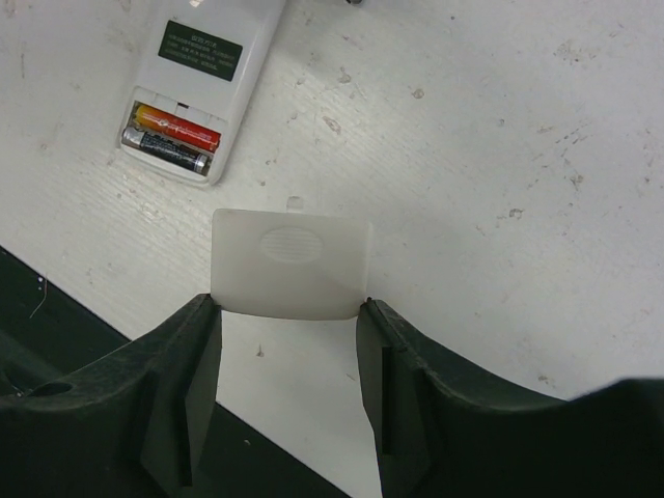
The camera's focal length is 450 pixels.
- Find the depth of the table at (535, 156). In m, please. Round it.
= 0.23
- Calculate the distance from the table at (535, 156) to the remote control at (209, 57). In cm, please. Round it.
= 17
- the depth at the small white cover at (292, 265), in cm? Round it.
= 14
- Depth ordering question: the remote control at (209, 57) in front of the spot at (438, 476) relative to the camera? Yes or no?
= no
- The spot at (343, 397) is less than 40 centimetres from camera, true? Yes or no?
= yes
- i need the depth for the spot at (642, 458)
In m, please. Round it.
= 0.03
